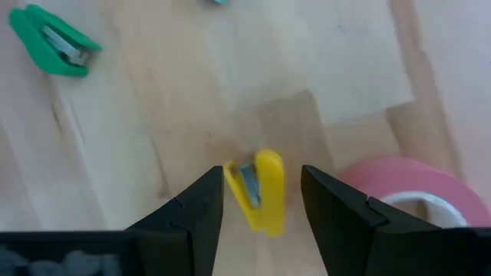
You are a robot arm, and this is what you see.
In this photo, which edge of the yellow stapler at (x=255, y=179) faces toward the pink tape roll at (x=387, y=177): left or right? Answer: Right
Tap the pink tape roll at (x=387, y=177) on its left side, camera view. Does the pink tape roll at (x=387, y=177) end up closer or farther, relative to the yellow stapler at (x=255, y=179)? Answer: Farther
